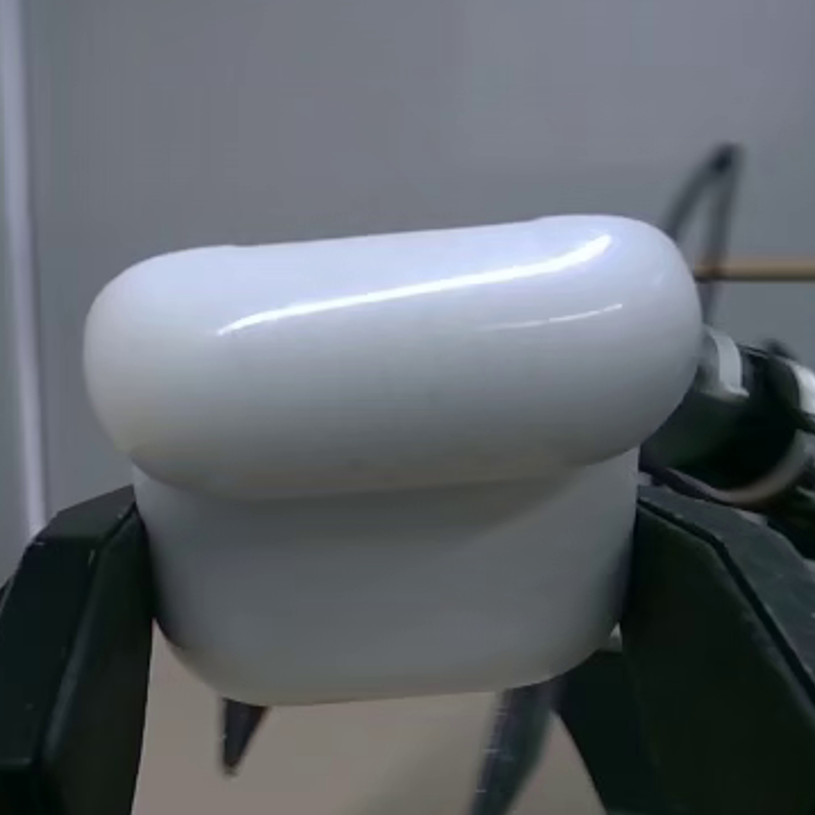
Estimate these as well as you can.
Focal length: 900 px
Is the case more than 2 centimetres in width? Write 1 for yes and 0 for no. 1
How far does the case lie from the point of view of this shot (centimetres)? 7.4 centimetres
